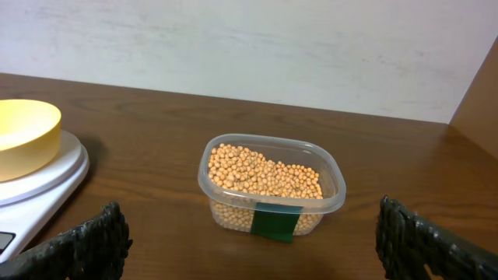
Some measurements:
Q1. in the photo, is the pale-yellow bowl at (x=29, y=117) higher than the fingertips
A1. yes

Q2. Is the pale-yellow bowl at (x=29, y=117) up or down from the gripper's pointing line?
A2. down

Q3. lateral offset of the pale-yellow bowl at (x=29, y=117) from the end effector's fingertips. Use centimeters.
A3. 27.4cm to the left

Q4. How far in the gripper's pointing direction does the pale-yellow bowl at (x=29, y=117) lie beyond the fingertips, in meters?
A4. 0.223m

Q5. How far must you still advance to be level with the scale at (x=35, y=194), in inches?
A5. 5.7in

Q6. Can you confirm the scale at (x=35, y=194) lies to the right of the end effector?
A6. no

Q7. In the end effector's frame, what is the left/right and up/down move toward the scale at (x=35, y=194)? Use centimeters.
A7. 22.7cm to the left, 9.4cm down

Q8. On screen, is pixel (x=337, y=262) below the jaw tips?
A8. yes

